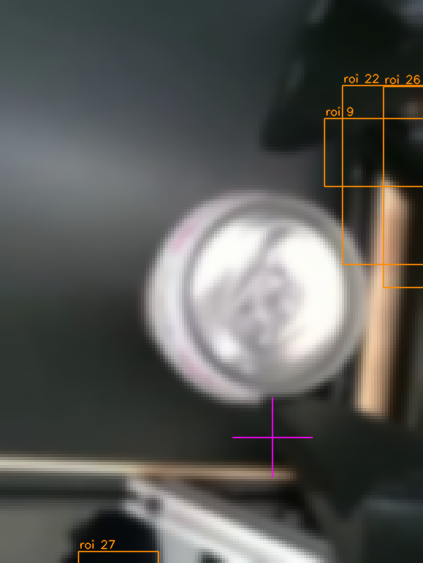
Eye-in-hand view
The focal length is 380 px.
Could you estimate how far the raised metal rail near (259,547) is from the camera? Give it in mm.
~179 millimeters
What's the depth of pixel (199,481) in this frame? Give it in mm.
~209 millimeters
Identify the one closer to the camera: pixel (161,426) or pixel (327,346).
pixel (327,346)
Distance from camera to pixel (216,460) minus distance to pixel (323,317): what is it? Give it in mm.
~105 millimeters
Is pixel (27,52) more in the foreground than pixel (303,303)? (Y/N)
N
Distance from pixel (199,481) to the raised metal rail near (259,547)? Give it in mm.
~47 millimeters
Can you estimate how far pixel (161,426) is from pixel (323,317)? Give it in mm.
~136 millimeters
